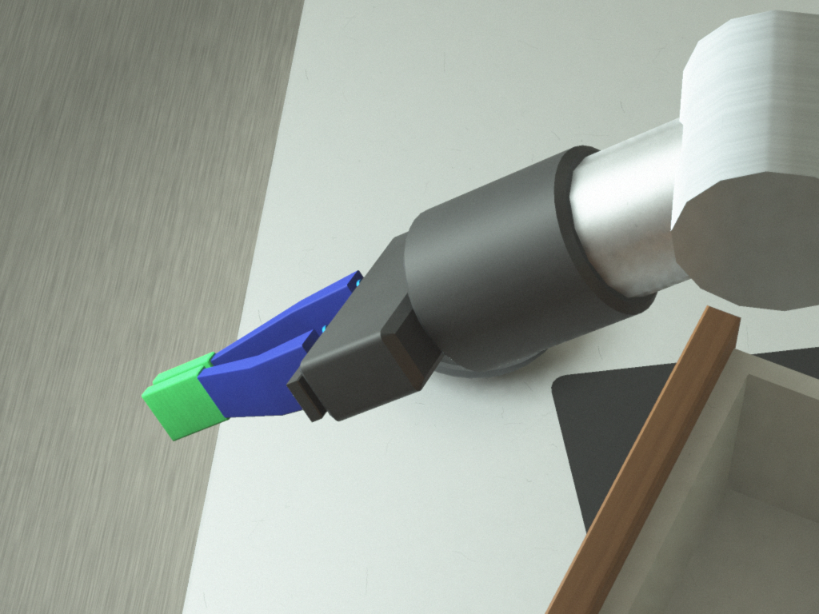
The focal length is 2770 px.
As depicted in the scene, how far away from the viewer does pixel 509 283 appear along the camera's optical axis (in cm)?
98.2

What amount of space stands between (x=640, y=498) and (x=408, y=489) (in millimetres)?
590

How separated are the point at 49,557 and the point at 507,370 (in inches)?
39.03

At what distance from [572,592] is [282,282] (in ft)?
2.335

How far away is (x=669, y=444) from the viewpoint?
0.868 m

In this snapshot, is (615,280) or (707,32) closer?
(615,280)

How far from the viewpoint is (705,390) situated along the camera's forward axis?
88.7cm

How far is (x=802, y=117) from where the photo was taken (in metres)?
0.918

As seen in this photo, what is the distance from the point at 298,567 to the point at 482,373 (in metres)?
0.145

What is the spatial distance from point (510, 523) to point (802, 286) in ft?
1.657

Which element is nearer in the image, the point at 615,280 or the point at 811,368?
the point at 615,280

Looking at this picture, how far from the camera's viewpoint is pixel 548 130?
160.5cm

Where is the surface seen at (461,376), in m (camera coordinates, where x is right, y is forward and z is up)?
(0.027, 1.462, -0.037)

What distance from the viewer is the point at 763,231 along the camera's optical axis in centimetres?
92.4

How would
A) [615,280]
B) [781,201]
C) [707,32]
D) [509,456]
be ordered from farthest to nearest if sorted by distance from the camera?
[707,32] → [509,456] → [615,280] → [781,201]

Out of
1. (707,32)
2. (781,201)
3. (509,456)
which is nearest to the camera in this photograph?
(781,201)

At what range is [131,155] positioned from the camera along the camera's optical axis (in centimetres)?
266.8

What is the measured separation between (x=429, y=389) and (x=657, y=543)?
62.4 cm

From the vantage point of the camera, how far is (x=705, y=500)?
917 mm

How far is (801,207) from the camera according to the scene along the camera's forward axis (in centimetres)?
91.3

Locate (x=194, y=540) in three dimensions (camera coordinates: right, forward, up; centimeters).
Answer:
(-18.5, 238.3, -20.1)

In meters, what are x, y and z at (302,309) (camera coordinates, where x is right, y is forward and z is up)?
(-0.042, 1.086, -0.001)
